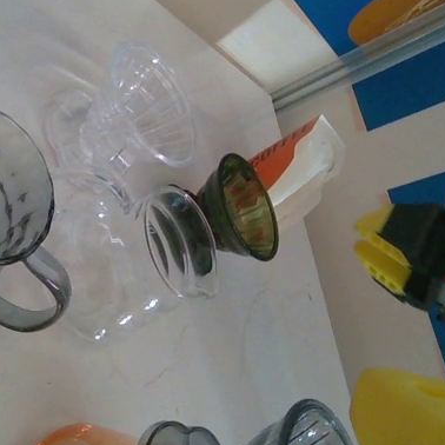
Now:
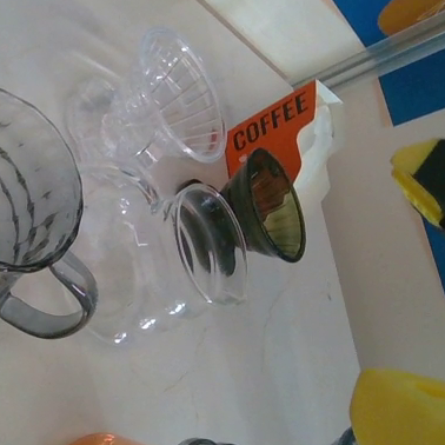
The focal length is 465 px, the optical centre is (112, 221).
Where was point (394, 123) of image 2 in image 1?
[368, 128]
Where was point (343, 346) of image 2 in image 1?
[324, 345]
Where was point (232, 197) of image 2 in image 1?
[206, 200]
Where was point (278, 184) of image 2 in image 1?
[251, 187]
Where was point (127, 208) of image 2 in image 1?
[105, 212]
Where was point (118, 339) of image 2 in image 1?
[98, 336]
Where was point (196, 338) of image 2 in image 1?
[175, 336]
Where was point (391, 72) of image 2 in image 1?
[364, 79]
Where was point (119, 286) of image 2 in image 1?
[98, 286]
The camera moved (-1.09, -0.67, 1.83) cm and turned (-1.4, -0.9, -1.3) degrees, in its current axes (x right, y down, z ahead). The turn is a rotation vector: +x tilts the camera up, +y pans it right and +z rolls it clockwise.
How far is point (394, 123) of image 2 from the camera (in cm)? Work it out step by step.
Match in image 1: (368, 128)
Lens distortion: small
Corrected for the turn = (368, 128) rotated by (1.4, 0.9, 1.3) degrees = (381, 121)
Disparity in x = 381 - 394 = -13 px
Pixels from centre = 381 - 112 = 269 px
Depth = (focal length × move right - pixels from centre × move ahead) / disparity = (465 × (-1.09) - 269 × 1.83) / (-13) = (-506.85 - 492.27) / (-13) = -999.12 / (-13) = 76.9 cm
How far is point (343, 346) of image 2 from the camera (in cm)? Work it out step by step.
Match in image 1: (324, 345)
Lens distortion: small
Corrected for the turn = (324, 345) rotated by (1.4, 0.9, 1.3) degrees = (329, 339)
Disparity in x = 329 - 343 = -14 px
Pixels from centre = 329 - 112 = 217 px
Depth = (focal length × move right - pixels from centre × move ahead) / disparity = (465 × (-1.09) - 217 × 1.83) / (-14) = (-506.85 - 397.11) / (-14) = -903.96 / (-14) = 64.6 cm
